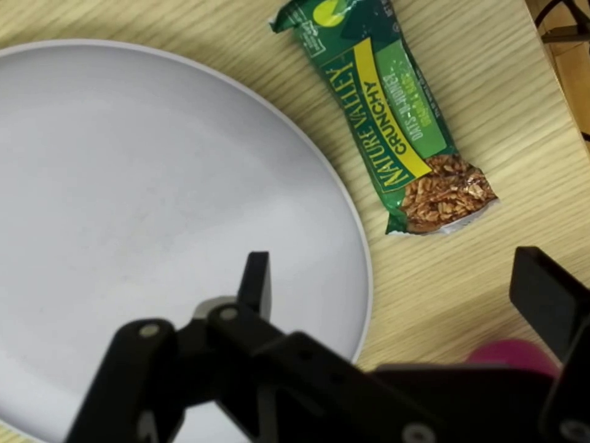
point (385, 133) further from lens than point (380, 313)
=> no
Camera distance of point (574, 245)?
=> ~247 millimetres
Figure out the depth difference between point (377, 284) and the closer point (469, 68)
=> ~51 millimetres
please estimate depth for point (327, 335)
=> ~266 millimetres
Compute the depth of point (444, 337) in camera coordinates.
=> ~276 millimetres
